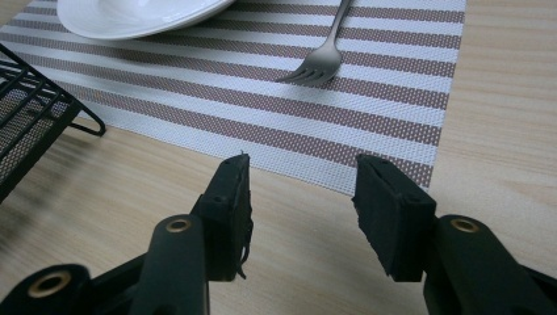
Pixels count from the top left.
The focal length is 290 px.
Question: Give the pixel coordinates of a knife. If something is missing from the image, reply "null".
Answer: null

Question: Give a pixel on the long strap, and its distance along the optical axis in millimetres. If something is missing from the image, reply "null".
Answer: null

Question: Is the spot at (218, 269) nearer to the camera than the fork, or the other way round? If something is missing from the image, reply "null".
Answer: The spot at (218, 269).

